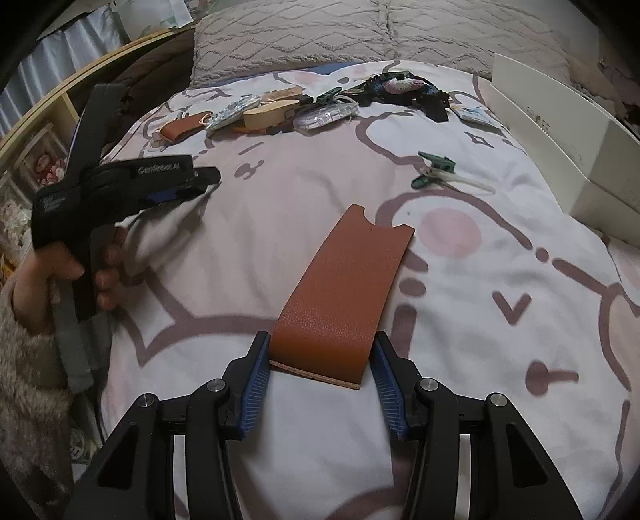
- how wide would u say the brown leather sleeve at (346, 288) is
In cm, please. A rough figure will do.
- 4 cm
